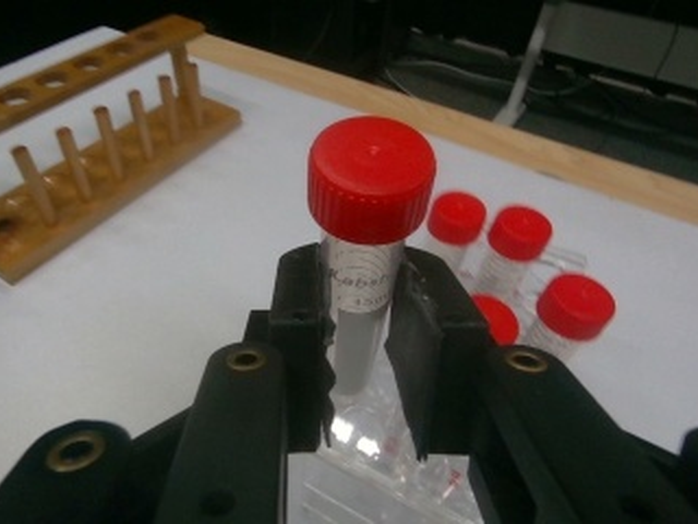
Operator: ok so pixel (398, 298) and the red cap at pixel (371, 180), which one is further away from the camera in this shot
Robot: pixel (398, 298)
